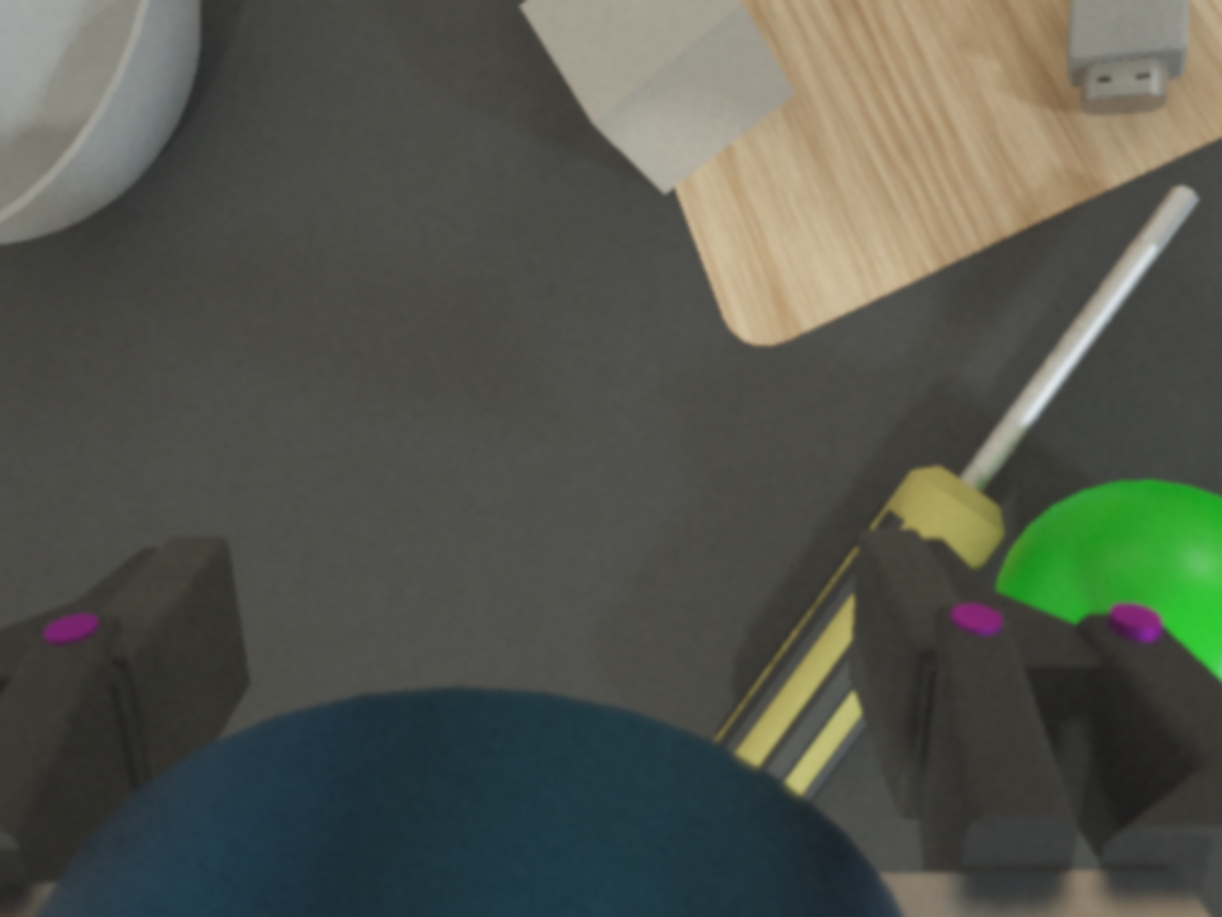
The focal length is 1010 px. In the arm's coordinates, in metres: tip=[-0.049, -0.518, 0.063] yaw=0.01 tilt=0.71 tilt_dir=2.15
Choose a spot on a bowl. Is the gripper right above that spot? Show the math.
Bowl: pixel (32, 49)
Going straight down, the gripper lands at: (738, 618)
Gap right in the image ≈ -0.211 m
Gap up in the image ≈ 0.171 m
Image right, in the arm's axes = (cos(yaw), sin(yaw)) = (cos(0.01), sin(0.01)) = (1.000, 0.010)
Image up, in the arm's axes = (-sin(yaw), cos(yaw)) = (-0.010, 1.000)
Move = gap right × image right + gap up × image up = -0.211 × (1.000, 0.010) + 0.171 × (-0.010, 1.000) = (-0.213, 0.169) m
Goal = tip + move = (-0.049, -0.518) + (-0.213, 0.169) = (-0.262, -0.349) m
Length of the move = √((-0.213)² + 0.169²) = 0.272 m
Lined up (within 0.02 m)? 0.272 ≥ 0.02, so no
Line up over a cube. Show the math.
Cube: pixel (658, 44)
Going straight down, the gripper lands at: (738, 618)
Gap right in the image ≈ 0.001 m
Gap up in the image ≈ 0.097 m
Image right, in the arm's axes = (cos(yaw), sin(yaw)) = (cos(0.01), sin(0.01)) = (1.000, 0.010)
Image up, in the arm's axes = (-sin(yaw), cos(yaw)) = (-0.010, 1.000)
Move = gap right × image right + gap up × image up = 0.001 × (1.000, 0.010) + 0.097 × (-0.010, 1.000) = (0.000, 0.097) m
Goal = tip + move = (-0.049, -0.518) + (0.000, 0.097) = (-0.049, -0.421) m
Length of the move = √(0.000² + 0.097²) = 0.097 m
Lined up to begin with (within 0.02 m)? 0.097 ≥ 0.02, so no
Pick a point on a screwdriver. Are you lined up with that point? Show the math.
Screwdriver: pixel (811, 665)
Going straight down, the gripper lands at: (738, 618)
Gap right in the image ≈ 0.018 m
Gap up in the image ≈ -0.007 m
Image right, in the arm's axes = (cos(yaw), sin(yaw)) = (cos(0.01), sin(0.01)) = (1.000, 0.010)
Image up, in the arm's axes = (-sin(yaw), cos(yaw)) = (-0.010, 1.000)
Move = gap right × image right + gap up × image up = 0.018 × (1.000, 0.010) + (-0.007) × (-0.010, 1.000) = (0.018, -0.007) m
Goal = tip + move = (-0.049, -0.518) + (0.018, -0.007) = (-0.031, -0.525) m
Length of the move = √(0.018² + (-0.007)²) = 0.019 m
Lined up (within 0.02 m)? 0.019 < 0.02, so yes
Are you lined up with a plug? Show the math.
Plug: pixel (1128, 20)
Going straight down, the gripper lands at: (738, 618)
Gap right in the image ≈ 0.074 m
Gap up in the image ≈ 0.092 m
Image right, in the arm's axes = (cos(yaw), sin(yaw)) = (cos(0.01), sin(0.01)) = (1.000, 0.010)
Image up, in the arm's axes = (-sin(yaw), cos(yaw)) = (-0.010, 1.000)
Move = gap right × image right + gap up × image up = 0.074 × (1.000, 0.010) + 0.092 × (-0.010, 1.000) = (0.073, 0.093) m
Goal = tip + move = (-0.049, -0.518) + (0.073, 0.093) = (0.024, -0.425) m
Length of the move = √(0.073² + 0.093²) = 0.118 m
Lined up (within 0.02 m)? 0.118 ≥ 0.02, so no
